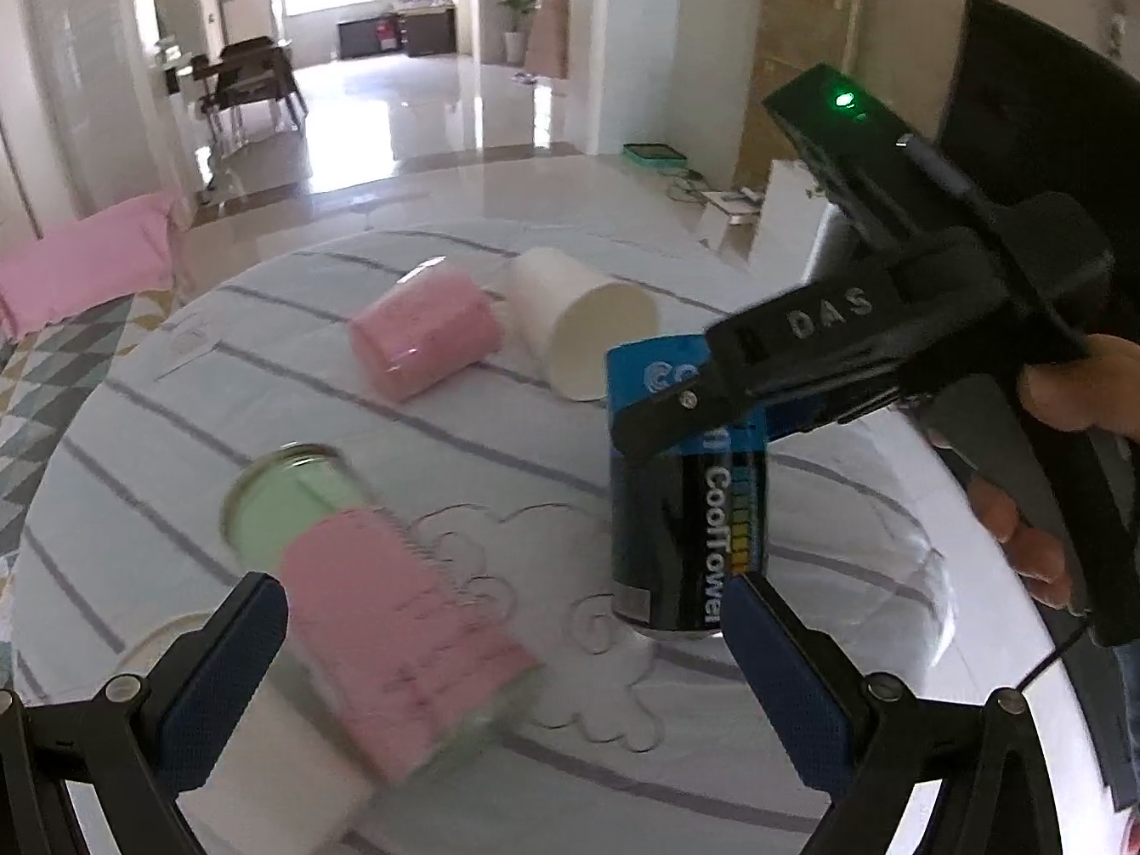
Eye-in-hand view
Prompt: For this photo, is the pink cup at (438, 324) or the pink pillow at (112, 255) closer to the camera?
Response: pink cup

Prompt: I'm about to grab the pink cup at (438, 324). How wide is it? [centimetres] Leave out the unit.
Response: 7.8

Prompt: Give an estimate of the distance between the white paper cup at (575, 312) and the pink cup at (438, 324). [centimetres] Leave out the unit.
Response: 7.3

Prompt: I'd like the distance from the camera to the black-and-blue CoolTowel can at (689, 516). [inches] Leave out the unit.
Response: 6.2

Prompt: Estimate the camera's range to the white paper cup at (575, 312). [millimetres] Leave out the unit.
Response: 260

